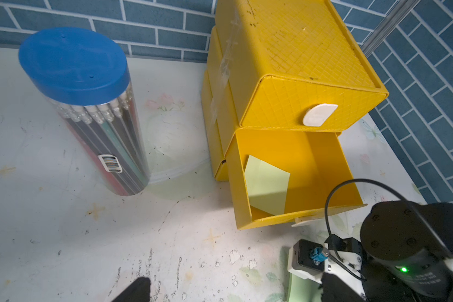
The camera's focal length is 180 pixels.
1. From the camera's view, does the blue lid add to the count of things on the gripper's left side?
yes
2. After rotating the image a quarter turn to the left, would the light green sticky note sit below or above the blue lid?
above
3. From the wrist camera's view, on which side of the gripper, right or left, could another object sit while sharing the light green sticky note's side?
right
